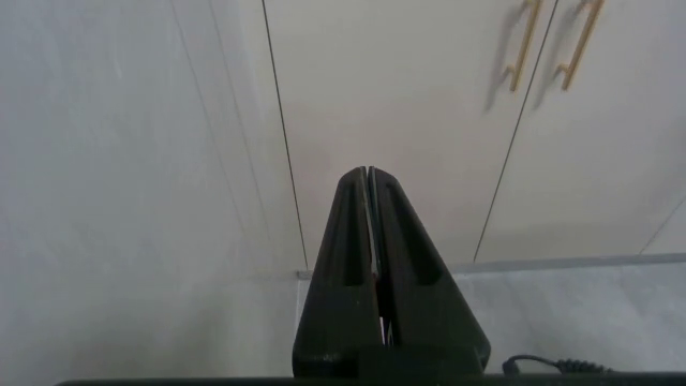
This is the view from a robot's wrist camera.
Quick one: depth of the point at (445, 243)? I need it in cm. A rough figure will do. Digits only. 83
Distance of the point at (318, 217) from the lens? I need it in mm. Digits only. 744
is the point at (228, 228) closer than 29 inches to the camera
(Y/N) Y
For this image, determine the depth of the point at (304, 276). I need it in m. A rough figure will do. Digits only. 0.87
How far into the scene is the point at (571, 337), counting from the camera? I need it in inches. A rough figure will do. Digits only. 31
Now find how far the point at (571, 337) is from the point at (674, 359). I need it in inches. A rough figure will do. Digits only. 8
